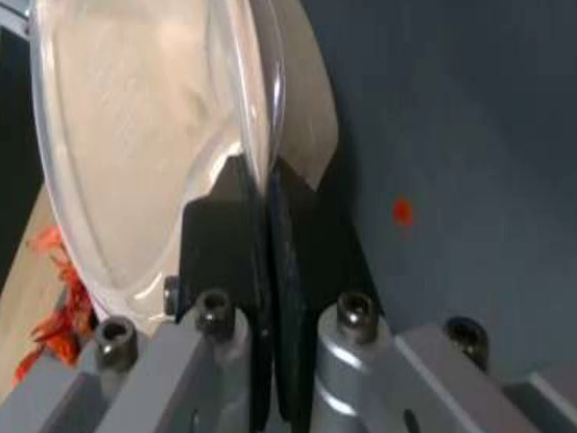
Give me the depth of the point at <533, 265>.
roughly 0.152 metres
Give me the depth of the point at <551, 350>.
roughly 0.146 metres
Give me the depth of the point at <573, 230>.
roughly 0.147 metres
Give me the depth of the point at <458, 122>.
roughly 0.175 metres
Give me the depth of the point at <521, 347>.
roughly 0.151 metres
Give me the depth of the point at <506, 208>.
roughly 0.160 metres
